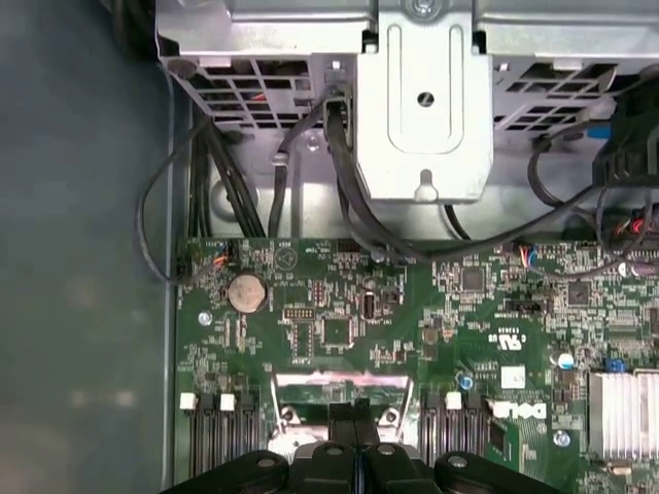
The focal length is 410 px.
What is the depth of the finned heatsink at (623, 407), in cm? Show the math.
Actual size: about 4.4 cm
Edges: (623, 374), (623, 458)
Size in pixels = 458 - 374 = 84 px
Depth = focal length * actual size / size in pixels = 410 * 4.4 / 84 = 21.5 cm
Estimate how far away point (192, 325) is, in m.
0.22
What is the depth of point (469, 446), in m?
0.21
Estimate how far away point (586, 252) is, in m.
0.22
